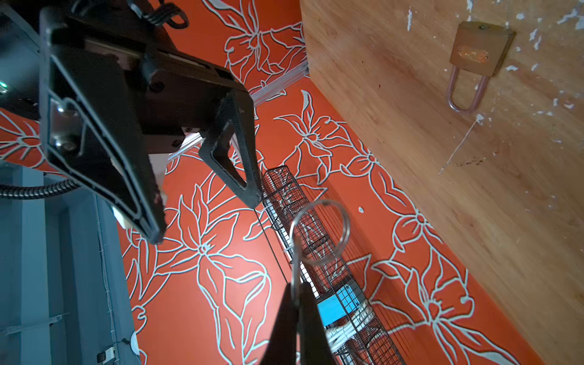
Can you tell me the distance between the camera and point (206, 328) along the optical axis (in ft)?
2.065

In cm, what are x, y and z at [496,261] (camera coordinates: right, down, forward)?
(41.7, 16.9, 42.8)

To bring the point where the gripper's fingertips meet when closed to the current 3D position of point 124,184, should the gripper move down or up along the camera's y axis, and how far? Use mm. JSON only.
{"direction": "up", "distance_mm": 46}

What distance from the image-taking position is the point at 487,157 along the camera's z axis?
32.4 cm

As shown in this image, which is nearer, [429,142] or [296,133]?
[429,142]

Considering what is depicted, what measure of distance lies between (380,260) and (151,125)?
65.2 centimetres

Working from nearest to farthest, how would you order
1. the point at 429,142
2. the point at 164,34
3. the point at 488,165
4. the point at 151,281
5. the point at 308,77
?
the point at 164,34 < the point at 488,165 < the point at 429,142 < the point at 151,281 < the point at 308,77

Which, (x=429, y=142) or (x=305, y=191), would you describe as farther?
(x=305, y=191)

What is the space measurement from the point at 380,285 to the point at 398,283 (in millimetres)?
49

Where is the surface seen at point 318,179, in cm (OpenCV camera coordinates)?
(7.8, 1.2, 73.0)

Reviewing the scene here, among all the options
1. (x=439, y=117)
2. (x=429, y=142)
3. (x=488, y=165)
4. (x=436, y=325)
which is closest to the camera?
(x=488, y=165)

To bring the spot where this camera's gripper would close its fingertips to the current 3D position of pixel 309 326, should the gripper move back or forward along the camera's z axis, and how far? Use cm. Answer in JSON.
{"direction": "back", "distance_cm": 2.6}

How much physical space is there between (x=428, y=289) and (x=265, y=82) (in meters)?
0.870

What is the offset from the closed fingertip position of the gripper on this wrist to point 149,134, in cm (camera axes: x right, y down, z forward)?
(-10.0, -7.7, 4.5)

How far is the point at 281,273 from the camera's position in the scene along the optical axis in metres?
0.641

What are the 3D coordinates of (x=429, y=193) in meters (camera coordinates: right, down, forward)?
(0.335, 0.043, 0.518)

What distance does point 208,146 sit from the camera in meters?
0.176

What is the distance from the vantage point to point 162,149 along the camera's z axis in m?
0.156

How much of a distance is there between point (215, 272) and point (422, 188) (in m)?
0.669

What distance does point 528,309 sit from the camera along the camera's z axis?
41.8 cm

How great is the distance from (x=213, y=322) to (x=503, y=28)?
85.8 centimetres

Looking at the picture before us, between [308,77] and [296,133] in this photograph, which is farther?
[308,77]

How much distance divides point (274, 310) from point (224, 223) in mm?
310

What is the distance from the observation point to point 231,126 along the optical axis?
161mm

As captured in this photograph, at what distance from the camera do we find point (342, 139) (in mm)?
761

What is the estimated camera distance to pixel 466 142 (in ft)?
1.133

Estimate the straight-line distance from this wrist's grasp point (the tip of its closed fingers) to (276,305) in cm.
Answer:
61.2
